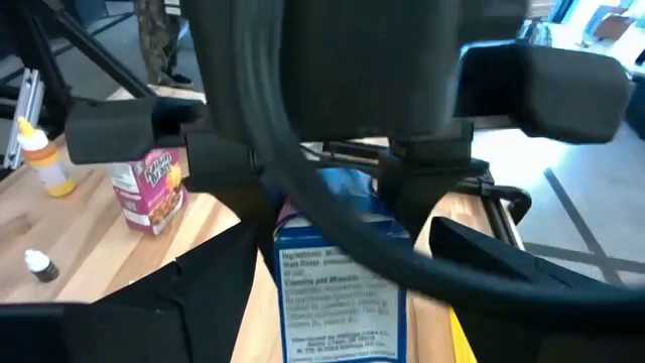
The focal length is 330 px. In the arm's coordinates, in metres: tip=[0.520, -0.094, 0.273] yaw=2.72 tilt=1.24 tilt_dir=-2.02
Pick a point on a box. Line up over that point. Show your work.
Box: pixel (338, 292)
Spot straight below the gripper: below the image
Offset right in the image ≈ -0.005 m
Offset up in the image ≈ -0.016 m (as if seen from straight overhead; perspective puts the point's pixel above the landing spot)
Image right, in the arm's axes = (cos(yaw), sin(yaw)) = (cos(2.72), sin(2.72)) = (-0.912, 0.409)
Image up, in the arm's axes = (-sin(yaw), cos(yaw)) = (-0.409, -0.912)
Move = offset right × image right + offset up × image up = -0.005 × (-0.912, 0.409) + (-0.016) × (-0.409, -0.912) = (0.011, 0.013) m
New position = tip + move = (0.520, -0.094) + (0.011, 0.013) = (0.531, -0.081) m
Length of the move = √(0.011² + 0.013²) = 0.017 m
Lined up before the move (within 0.02 m)? 0.017 < 0.02, so yes
